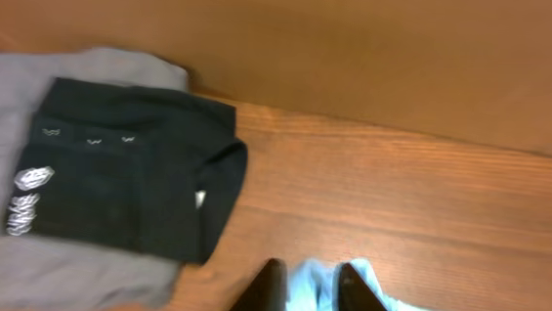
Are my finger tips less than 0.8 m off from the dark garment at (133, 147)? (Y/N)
Y

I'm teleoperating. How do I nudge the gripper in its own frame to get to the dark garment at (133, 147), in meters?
Measured from the fingertips in the gripper frame, the dark garment at (133, 147) lies 0.198 m left, 0.066 m down and 0.251 m forward.

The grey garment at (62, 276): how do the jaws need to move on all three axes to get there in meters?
0.261 m left, 0.178 m down and 0.171 m forward to reach the grey garment at (62, 276).

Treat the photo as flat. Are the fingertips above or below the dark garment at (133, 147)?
In the photo, the fingertips are below the dark garment at (133, 147).

